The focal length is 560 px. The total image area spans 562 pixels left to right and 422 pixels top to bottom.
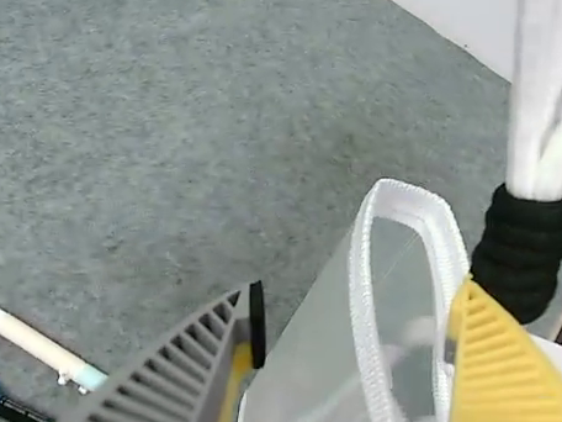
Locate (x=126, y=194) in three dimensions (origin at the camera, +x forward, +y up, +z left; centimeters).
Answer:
(41.5, 1.2, 11.4)

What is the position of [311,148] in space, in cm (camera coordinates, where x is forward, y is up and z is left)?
(50.0, 5.6, -2.7)

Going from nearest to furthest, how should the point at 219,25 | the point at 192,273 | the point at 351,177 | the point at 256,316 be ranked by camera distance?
the point at 256,316 → the point at 192,273 → the point at 351,177 → the point at 219,25

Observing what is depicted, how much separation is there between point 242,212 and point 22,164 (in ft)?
0.530

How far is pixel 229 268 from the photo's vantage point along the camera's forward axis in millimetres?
401

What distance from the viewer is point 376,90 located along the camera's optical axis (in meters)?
0.579

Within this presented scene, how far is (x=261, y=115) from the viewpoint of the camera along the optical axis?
50.8cm

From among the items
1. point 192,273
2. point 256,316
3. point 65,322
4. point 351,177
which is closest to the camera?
point 256,316

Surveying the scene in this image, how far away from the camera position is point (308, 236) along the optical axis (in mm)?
439

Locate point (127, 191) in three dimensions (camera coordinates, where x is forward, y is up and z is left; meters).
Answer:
(0.417, 0.014, 0.114)

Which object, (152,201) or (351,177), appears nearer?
(152,201)

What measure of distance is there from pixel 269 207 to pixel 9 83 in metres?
0.229

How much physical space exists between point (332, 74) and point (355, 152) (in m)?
0.108

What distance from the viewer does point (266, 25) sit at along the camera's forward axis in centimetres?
59.6

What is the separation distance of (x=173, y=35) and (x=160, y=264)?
0.848ft

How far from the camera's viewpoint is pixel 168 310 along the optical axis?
1.215 feet

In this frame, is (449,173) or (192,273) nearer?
(192,273)

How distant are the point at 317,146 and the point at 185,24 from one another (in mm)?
188

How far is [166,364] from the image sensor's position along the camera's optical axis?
99 millimetres

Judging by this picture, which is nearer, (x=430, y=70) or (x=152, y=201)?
(x=152, y=201)

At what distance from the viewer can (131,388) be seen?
9.3 centimetres

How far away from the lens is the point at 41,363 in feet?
1.082

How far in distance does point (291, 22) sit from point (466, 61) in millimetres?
218
